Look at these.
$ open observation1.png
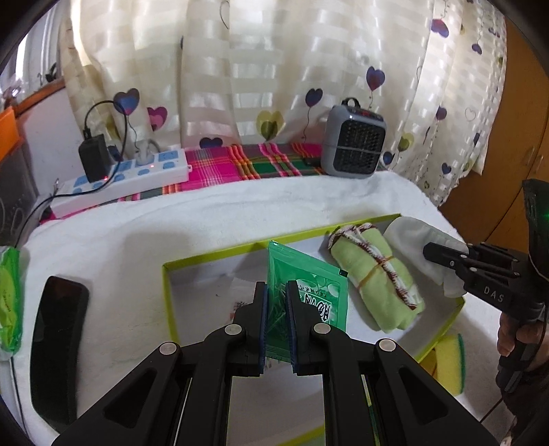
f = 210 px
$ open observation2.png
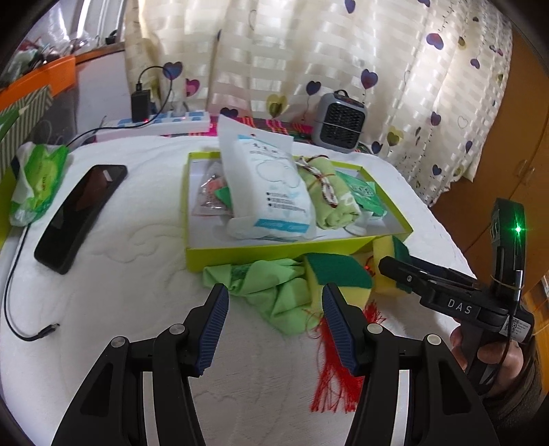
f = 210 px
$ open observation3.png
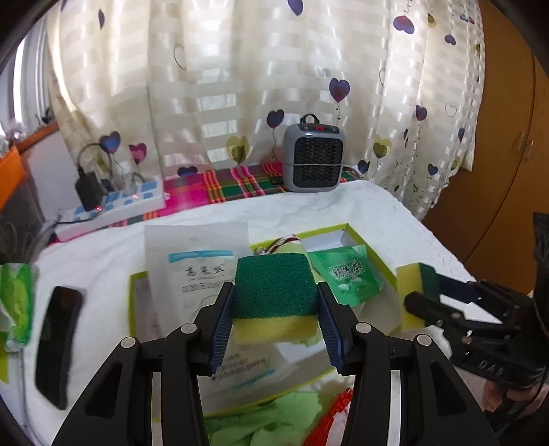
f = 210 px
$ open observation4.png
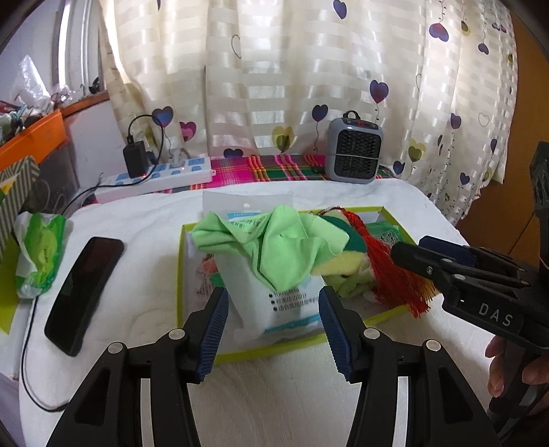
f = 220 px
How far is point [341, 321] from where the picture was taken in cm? ~8.3 cm
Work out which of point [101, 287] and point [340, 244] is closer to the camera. Point [340, 244]
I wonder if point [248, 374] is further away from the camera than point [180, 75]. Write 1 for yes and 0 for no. 0
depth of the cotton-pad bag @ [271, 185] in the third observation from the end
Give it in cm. ~18.1 cm
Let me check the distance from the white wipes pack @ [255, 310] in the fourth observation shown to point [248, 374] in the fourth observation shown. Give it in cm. ~6.9 cm
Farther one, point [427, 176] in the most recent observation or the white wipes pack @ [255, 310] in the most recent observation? Point [427, 176] in the most recent observation
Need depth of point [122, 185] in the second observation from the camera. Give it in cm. ~21.4 cm
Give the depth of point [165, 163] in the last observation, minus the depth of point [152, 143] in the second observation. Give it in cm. 11.8 cm
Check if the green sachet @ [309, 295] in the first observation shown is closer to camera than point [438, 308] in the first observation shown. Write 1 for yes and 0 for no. 1
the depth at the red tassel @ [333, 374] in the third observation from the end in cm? ~14.2 cm
